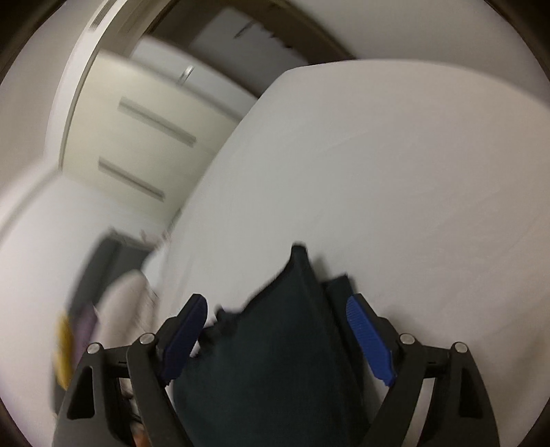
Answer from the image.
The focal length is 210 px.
The depth at the point at (207, 220) is 72 centimeters.
The depth at the point at (144, 183) is 209 centimeters.
The depth at the point at (188, 314) is 9 centimeters.
The depth at the point at (246, 352) is 23 centimeters.
The depth at the point at (127, 100) is 144 centimeters.
